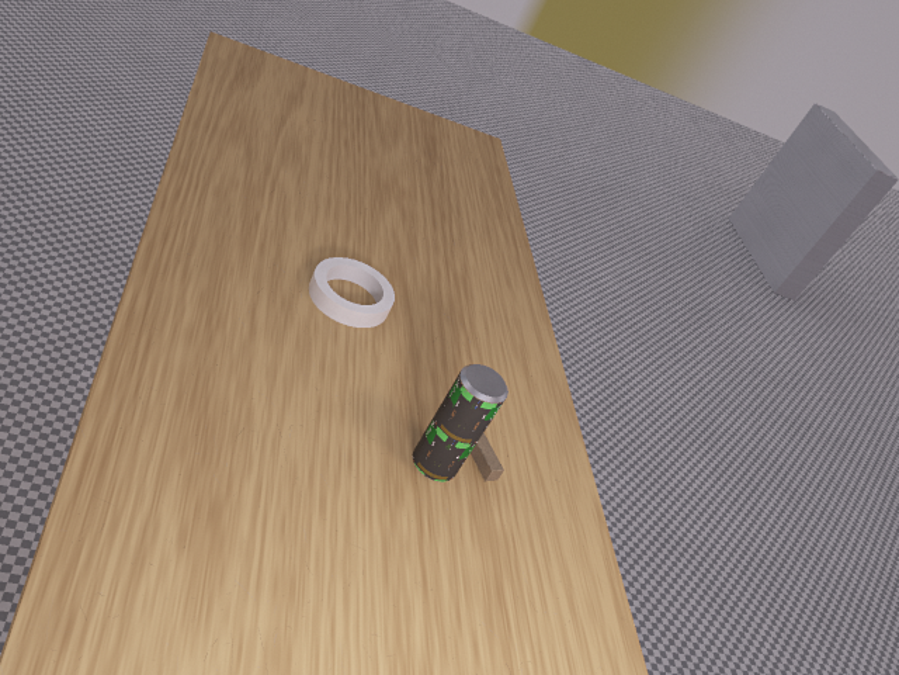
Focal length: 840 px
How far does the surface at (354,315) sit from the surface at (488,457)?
0.242 m
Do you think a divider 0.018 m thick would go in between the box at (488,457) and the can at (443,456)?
Yes
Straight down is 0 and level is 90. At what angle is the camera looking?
55 degrees
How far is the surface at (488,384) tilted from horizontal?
0 degrees
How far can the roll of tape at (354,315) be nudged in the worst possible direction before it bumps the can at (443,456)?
0.188 m
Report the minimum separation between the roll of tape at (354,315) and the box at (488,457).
0.187 m
